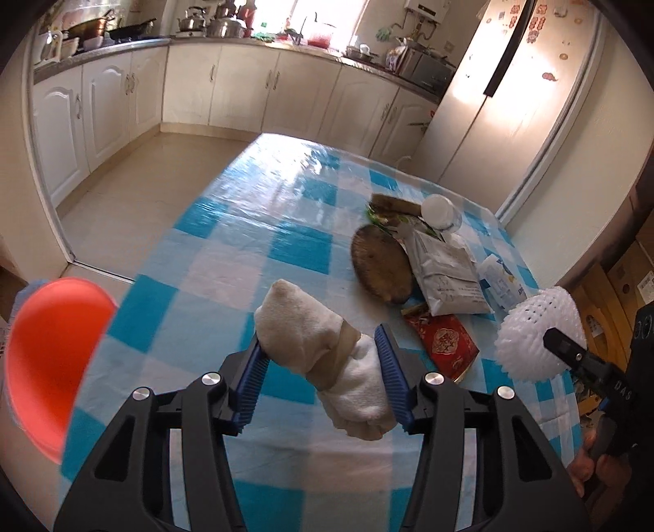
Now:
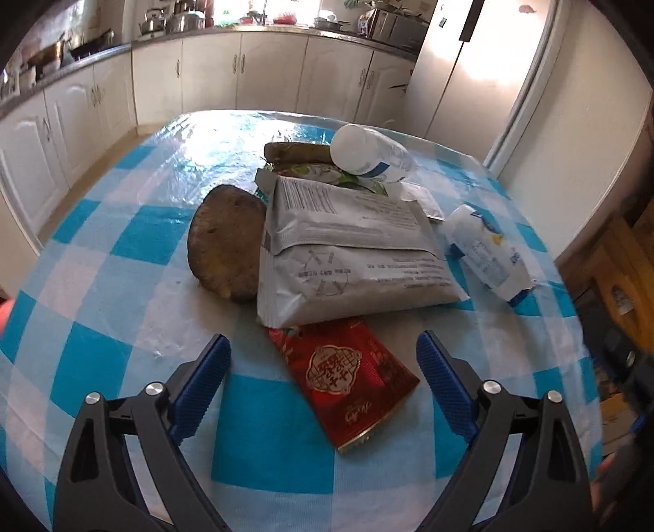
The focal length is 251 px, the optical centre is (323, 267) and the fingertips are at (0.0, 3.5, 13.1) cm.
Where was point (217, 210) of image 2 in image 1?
[371, 243]
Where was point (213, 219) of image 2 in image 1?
[369, 248]
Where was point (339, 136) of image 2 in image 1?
[429, 201]
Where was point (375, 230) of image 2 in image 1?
[456, 268]
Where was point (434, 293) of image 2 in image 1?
[481, 306]
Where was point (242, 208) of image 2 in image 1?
[386, 244]
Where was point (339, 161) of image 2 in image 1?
[426, 217]
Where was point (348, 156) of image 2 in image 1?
[433, 216]
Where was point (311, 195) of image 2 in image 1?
[429, 244]
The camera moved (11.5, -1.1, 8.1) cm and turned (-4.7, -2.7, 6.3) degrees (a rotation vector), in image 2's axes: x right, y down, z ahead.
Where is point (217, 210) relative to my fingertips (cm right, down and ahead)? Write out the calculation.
Same point in image 1: (371, 243)
Lens distortion: small
Without the rotation = (371, 243) rotated by (4.7, 2.7, -6.3) degrees = (380, 216)
Parallax in x = 380 - 217 = 163 px
Pixels from centre = 380 - 323 = 57 px
Depth = (focal length × move right - pixels from centre × move ahead) / parallax = (251 × 11.5 - 57 × 8.1) / 163 = (2886.5 - 461.7) / 163 = 2424.8 / 163 = 14.9 cm
Right of the camera ≈ -6.8 cm
Down from the camera ≈ -3.6 cm
Offset = (right, down, depth) - fingertips = (-6.8, -3.6, 14.9) - (0.0, 3.5, 13.1) = (-6.8, -7.1, 1.8) cm
Between the fingers? no
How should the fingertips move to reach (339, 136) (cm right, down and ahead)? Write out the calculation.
Same point in image 1: (429, 201)
Lens distortion: too large to triangulate
Estimated depth ≈ 17.6 cm
Right of the camera ≈ 1.2 cm
Down from the camera ≈ -10.1 cm
Offset = (right, down, depth) - fingertips = (1.2, -10.1, 17.6) - (0.0, 3.5, 13.1) = (1.2, -13.6, 4.5) cm
Between the fingers? no
